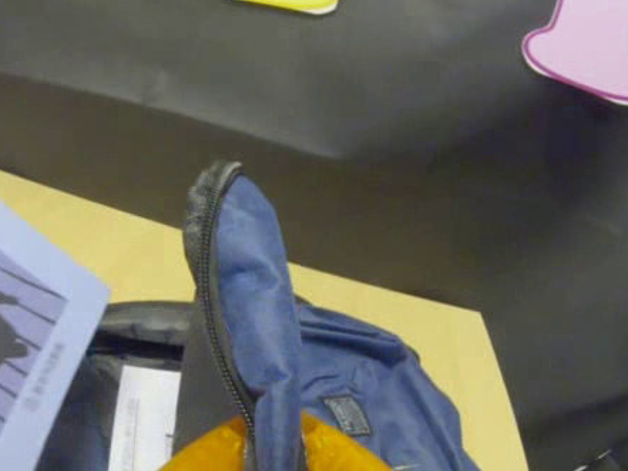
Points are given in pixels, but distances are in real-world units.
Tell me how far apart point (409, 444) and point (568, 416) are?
1.481 feet

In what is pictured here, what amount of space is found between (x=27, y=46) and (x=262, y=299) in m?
0.666

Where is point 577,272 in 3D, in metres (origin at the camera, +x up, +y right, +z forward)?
(-0.050, 0.348, 0.543)

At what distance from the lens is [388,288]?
64.9cm

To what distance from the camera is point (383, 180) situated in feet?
1.811

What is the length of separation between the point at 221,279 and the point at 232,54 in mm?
456

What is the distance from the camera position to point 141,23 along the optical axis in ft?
1.686

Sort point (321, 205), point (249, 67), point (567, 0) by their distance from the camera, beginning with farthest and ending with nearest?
point (321, 205) > point (249, 67) > point (567, 0)

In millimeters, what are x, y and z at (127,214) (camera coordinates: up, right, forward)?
(39, -278, 662)

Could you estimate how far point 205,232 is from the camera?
149 millimetres

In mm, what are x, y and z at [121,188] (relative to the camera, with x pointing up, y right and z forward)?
(81, -279, 642)

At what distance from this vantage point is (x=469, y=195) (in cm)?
54.0

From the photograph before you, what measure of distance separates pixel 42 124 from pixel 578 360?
89.6 centimetres

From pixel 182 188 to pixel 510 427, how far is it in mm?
540

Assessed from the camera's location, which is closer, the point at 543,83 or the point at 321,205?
the point at 543,83

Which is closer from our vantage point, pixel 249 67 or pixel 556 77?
pixel 556 77

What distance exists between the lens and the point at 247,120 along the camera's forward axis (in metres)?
0.548

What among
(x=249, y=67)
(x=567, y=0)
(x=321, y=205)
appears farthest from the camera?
(x=321, y=205)

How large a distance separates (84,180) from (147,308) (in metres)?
0.334

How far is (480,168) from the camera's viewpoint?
51.8 cm

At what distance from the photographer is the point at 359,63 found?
0.490 m

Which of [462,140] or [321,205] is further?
[321,205]

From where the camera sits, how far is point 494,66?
1.484ft
